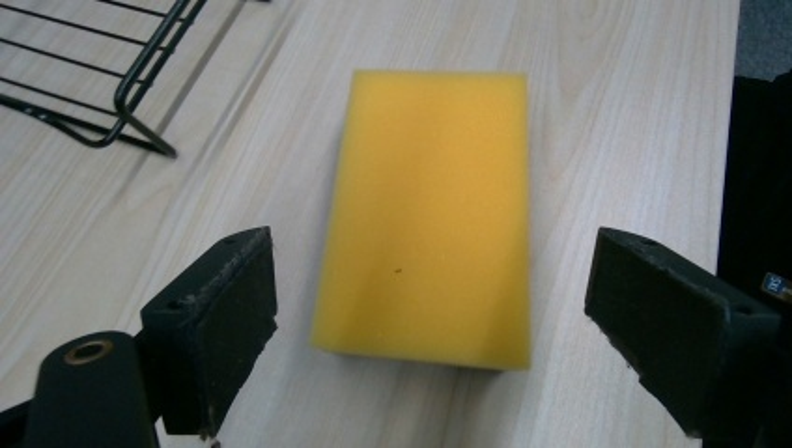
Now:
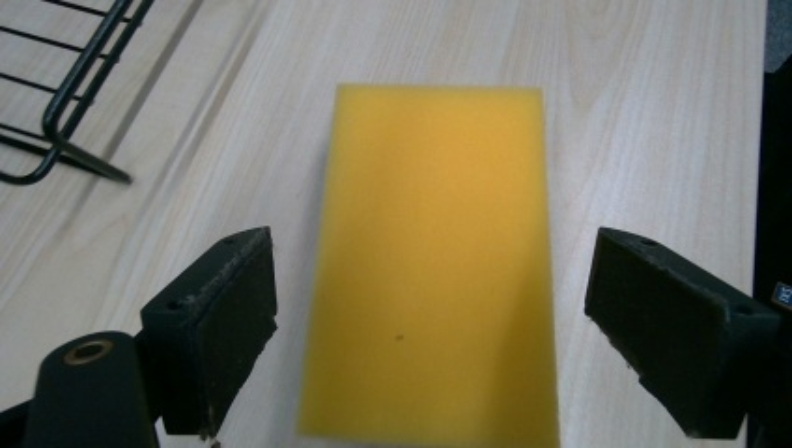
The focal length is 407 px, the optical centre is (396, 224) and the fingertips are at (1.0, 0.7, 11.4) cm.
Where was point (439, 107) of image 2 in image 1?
[438, 88]
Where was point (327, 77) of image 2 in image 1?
[346, 71]
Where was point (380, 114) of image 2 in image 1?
[388, 94]
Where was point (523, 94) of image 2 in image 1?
[510, 78]
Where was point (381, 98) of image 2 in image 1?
[390, 81]
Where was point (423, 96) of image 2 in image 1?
[424, 80]
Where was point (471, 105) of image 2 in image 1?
[465, 87]
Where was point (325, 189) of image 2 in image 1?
[339, 165]
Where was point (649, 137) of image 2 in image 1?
[628, 122]
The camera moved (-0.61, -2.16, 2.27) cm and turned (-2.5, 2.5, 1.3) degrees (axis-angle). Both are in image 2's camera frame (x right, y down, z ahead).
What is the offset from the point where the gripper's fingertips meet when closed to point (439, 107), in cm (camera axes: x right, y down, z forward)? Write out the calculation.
Match in image 1: (438, 88)
Lens distortion: small
Without the rotation = (438, 88) rotated by (2.5, -2.5, -1.3) degrees = (417, 68)
Shift in y = 68 - 107 = -39 px
Pixels from centre = 68 - 224 = -156 px
Depth = (focal length × move down - pixels from centre × move ahead) / shift = (407 × (-2.16) - (-156) × 2.27) / (-39) = (-879.12 - (-354.12)) / (-39) = -525 / (-39) = 13.5 cm
Right of the camera = (x - centre x) × depth / focal length = (439 - 396) × 13.5 / 407 = 1.4 cm
Down from the camera = (y - centre y) × depth / focal length = (107 - 224) × 13.5 / 407 = -3.9 cm
Offset = (right, down, depth) - fingertips = (1.4, -3.9, 13.5) - (1.0, 0.7, 11.4) = (0.4, -4.6, 2.1) cm
Is that point where the fingertips would close? no
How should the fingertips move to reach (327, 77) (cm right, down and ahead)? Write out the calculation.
Match in image 1: (346, 71)
Lens distortion: small
Without the rotation = (346, 71) rotated by (2.5, -2.5, -1.3) degrees = (323, 51)
Shift in y = 51 - 77 = -26 px
Pixels from centre = 51 - 224 = -173 px
Depth = (focal length × move down - pixels from centre × move ahead) / shift = (407 × (-2.16) - (-173) × 2.27) / (-26) = (-879.12 - (-392.71)) / (-26) = -486.41 / (-26) = 18.7 cm
Right of the camera = (x - centre x) × depth / focal length = (327 - 396) × 18.7 / 407 = -3.2 cm
Down from the camera = (y - centre y) × depth / focal length = (77 - 224) × 18.7 / 407 = -6.8 cm
Offset = (right, down, depth) - fingertips = (-3.2, -6.8, 18.7) - (1.0, 0.7, 11.4) = (-4.2, -7.5, 7.3) cm
Is that point where the fingertips would close? no
